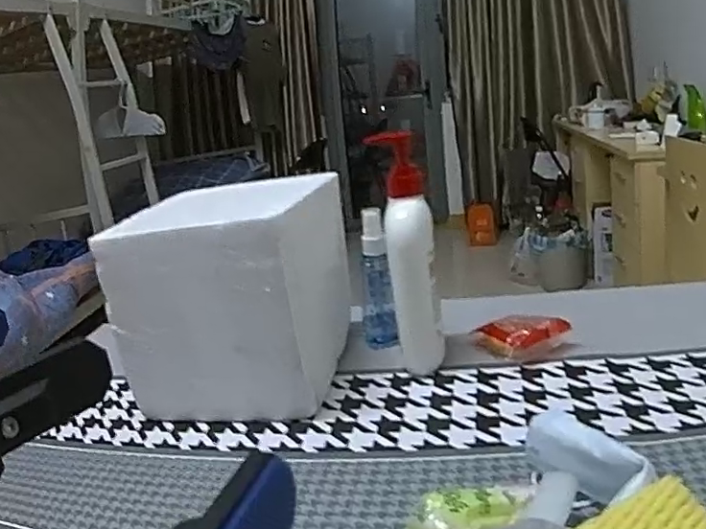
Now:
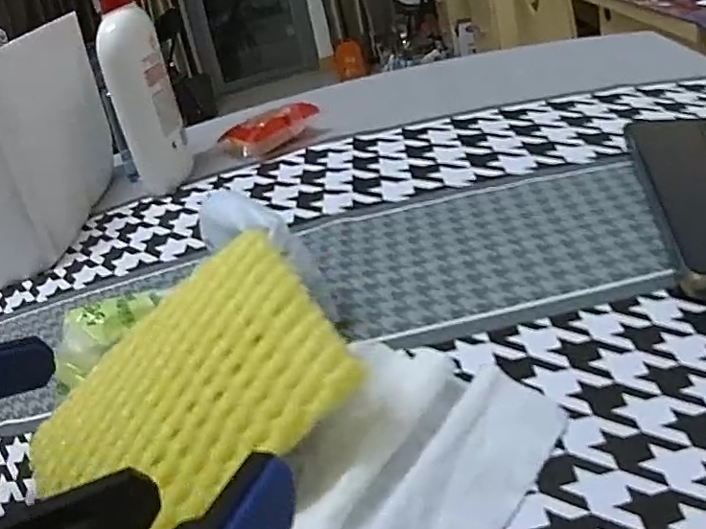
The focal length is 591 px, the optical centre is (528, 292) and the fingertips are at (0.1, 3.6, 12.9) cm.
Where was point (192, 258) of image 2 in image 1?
[489, 451]
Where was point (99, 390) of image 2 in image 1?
out of view
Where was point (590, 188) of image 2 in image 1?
out of view
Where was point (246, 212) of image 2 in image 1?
[597, 440]
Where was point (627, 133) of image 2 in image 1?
out of view
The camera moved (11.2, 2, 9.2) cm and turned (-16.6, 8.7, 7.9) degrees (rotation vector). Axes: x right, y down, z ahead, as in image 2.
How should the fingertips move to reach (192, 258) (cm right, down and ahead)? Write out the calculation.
In image 1: (489, 451)
Lens distortion: too large to triangulate
Depth ~ 29.4 cm
Right of the camera ~ -19.0 cm
Down from the camera ~ -1.9 cm
From the fingertips = (right, down, depth) - fingertips = (-19.0, -1.9, 29.4) - (0.1, 3.6, 12.9) = (-19.1, -5.5, 16.5) cm
Would closing now pinch that exact spot? no
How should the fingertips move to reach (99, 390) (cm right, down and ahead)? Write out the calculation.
In image 1: out of view, so can't triangulate
Depth ~ 14.2 cm
Right of the camera ~ -13.0 cm
Down from the camera ~ 3.0 cm
From the fingertips = (right, down, depth) - fingertips = (-13.0, 3.0, 14.2) - (0.1, 3.6, 12.9) = (-13.1, -0.6, 1.3) cm
Would closing now pinch that exact spot? no
